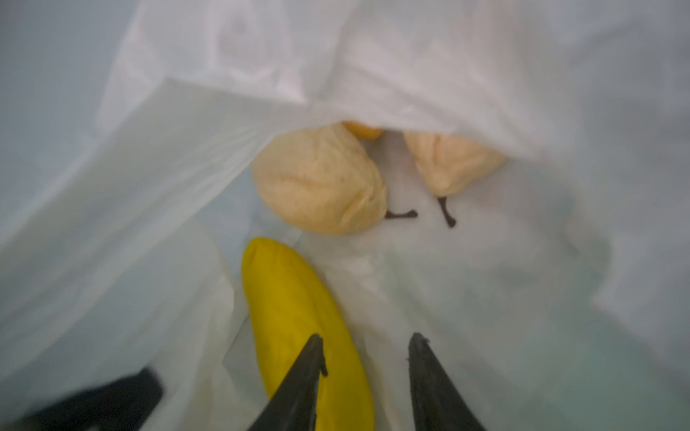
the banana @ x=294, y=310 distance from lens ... 14.4 cm
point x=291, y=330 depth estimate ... 14.0 cm
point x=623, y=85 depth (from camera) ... 13.3 cm
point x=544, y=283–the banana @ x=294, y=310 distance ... 13.6 cm
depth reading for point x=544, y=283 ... 12.4 cm
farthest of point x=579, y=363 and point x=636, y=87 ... point x=636, y=87
